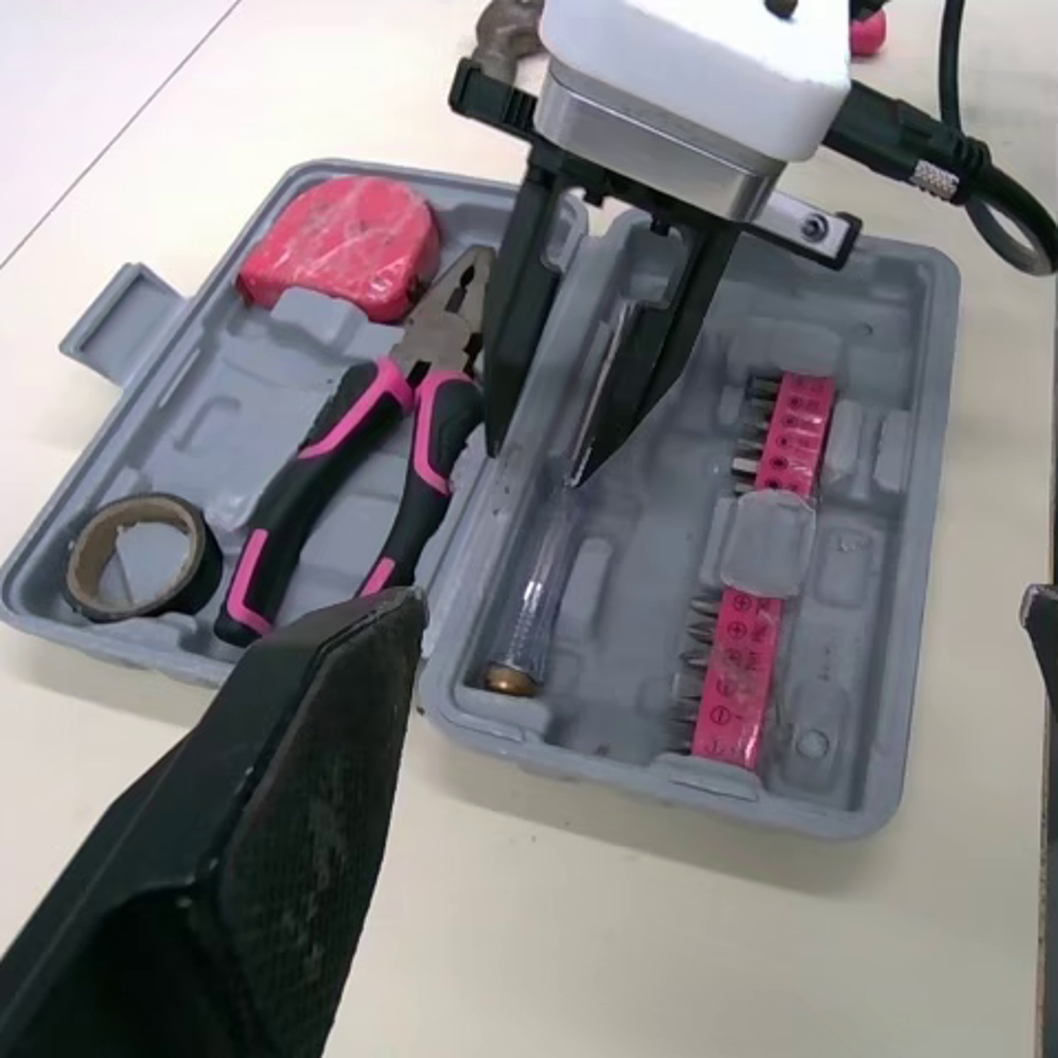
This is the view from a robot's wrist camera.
> Is the strip of image to the left of the tape roll wider than the strip to its right?
No
> If the hand sits mid-frame, which side of it, left or right, has more room to spare because of the tape roll?
Right
